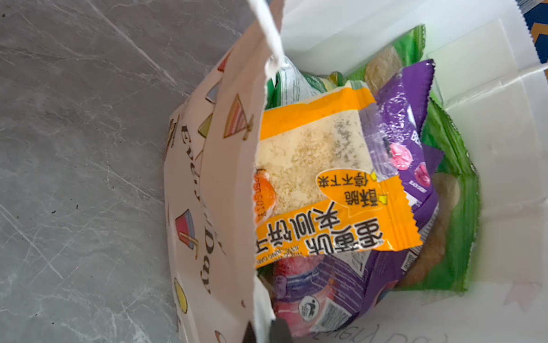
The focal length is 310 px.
Prompt: What's the range from the camera to the point at x=123, y=148 (millimetres)?
Response: 339

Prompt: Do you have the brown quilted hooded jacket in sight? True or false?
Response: false

